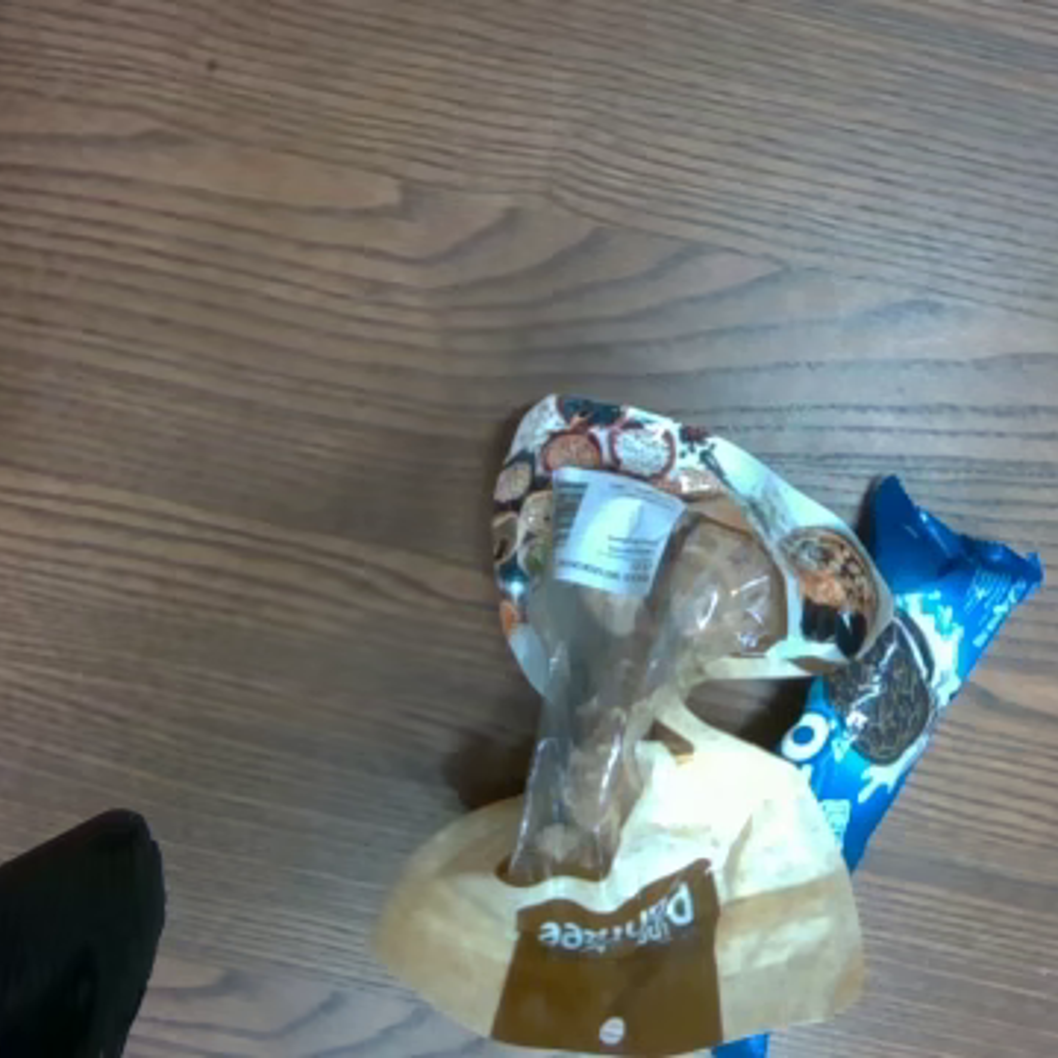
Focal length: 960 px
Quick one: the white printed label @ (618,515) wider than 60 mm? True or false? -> False.
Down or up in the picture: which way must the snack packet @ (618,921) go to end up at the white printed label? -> up
